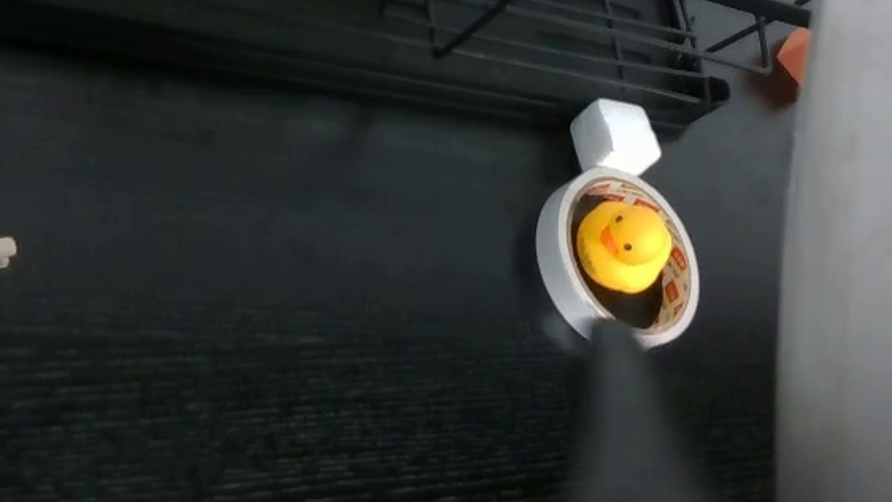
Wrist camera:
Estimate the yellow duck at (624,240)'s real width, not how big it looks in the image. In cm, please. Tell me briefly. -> For the yellow duck at (624,240), the width is 4.9 centimetres.
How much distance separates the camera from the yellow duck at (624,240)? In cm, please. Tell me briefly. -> The z-distance from the camera to the yellow duck at (624,240) is 49.1 centimetres.
